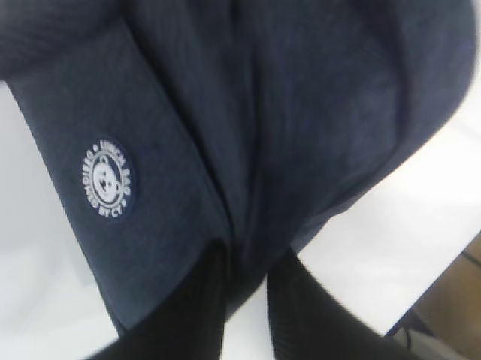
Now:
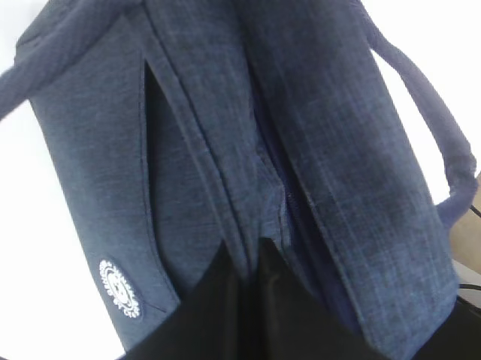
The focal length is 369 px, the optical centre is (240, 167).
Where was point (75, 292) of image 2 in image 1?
[31, 240]
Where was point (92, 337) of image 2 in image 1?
[33, 295]
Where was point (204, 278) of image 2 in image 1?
on the gripper
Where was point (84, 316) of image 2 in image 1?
[32, 269]
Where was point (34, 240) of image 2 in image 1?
[7, 179]
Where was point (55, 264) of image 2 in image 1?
[21, 207]
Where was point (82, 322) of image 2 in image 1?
[28, 276]
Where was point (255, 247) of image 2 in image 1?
on the gripper
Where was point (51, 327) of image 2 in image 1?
out of view
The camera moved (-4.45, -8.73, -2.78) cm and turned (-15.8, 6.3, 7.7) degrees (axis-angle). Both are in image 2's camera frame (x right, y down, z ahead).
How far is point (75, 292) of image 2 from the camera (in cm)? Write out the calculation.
Same point in image 1: (31, 240)
Lens distortion: small
With the camera's turn undone = (31, 240) rotated by (15.8, -6.3, -7.7) degrees = (-14, 170)
Shift in y = 170 - 292 = -122 px
Pixels from centre = 170 - 167 = 3 px
Depth = (focal length * move down - pixels from centre * move ahead) / shift = (369 * (-8.73) - 3 * (-2.78)) / (-122) = (-3221.37 - (-8.34)) / (-122) = -3213.03 / (-122) = 26.3 cm
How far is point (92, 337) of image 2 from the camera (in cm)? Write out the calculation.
Same point in image 1: (33, 295)
Lens distortion: small
With the camera's turn undone = (33, 295) rotated by (15.8, -6.3, -7.7) degrees = (5, 222)
Shift in y = 222 - 337 = -115 px
Pixels from centre = 222 - 167 = 55 px
Depth = (focal length * move down - pixels from centre * move ahead) / shift = (369 * (-8.73) - 55 * (-2.78)) / (-115) = (-3221.37 - (-152.9)) / (-115) = -3068.47 / (-115) = 26.7 cm
